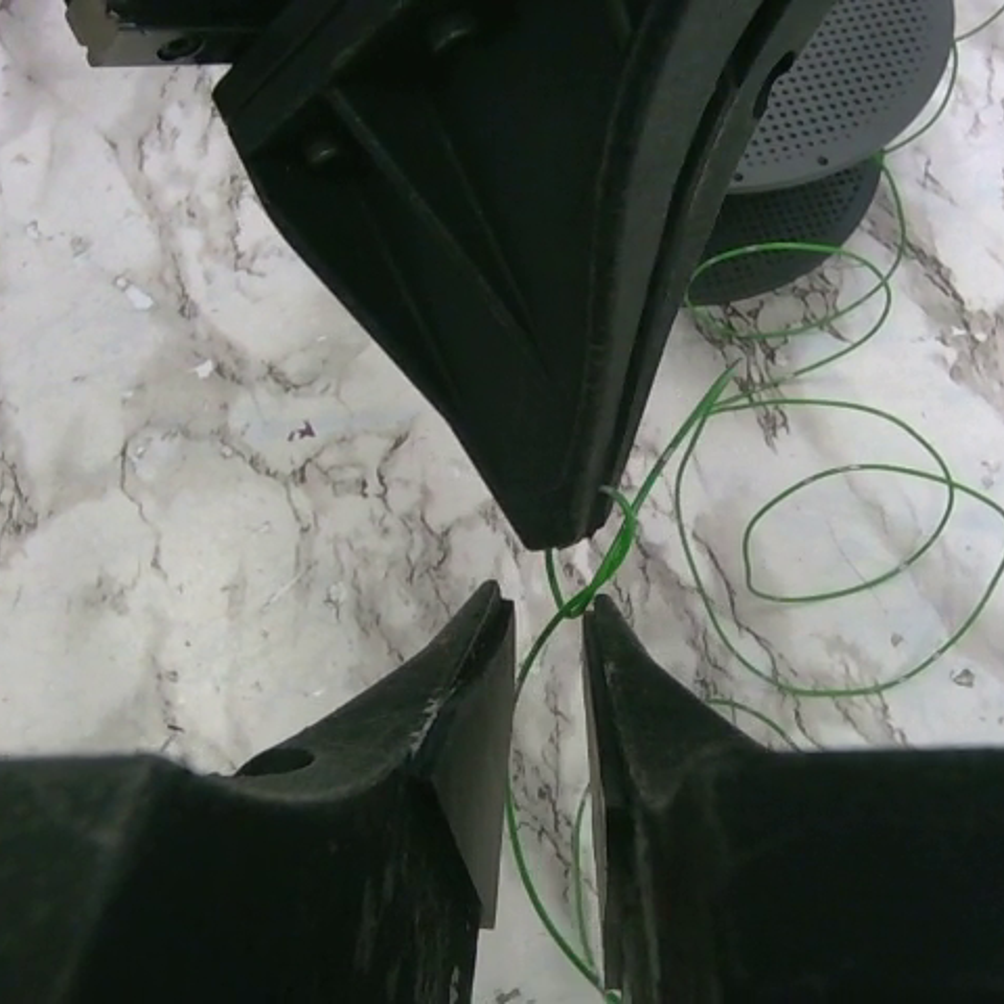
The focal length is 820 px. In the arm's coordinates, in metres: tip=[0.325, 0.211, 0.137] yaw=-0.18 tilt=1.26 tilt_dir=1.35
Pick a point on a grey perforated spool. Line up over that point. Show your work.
Grey perforated spool: pixel (866, 74)
Spot straight below the gripper: (526, 716)
Gap right in the picture ≈ 0.114 m
Gap up in the picture ≈ 0.206 m
Picture right, in the arm's axes = (cos(yaw), sin(yaw)) = (cos(-0.18), sin(-0.18)) = (0.984, -0.179)
Picture up, in the arm's axes = (-sin(yaw), cos(yaw)) = (0.179, 0.984)
Move = gap right × picture right + gap up × picture up = 0.114 × (0.984, -0.179) + 0.206 × (0.179, 0.984) = (0.149, 0.182) m
Goal = tip + move = (0.325, 0.211) + (0.149, 0.182) = (0.474, 0.393) m
Distance to move = √(0.149² + 0.182²) = 0.235 m
Lined up before the move (within 0.02 m)? 0.235 ≥ 0.02, so no
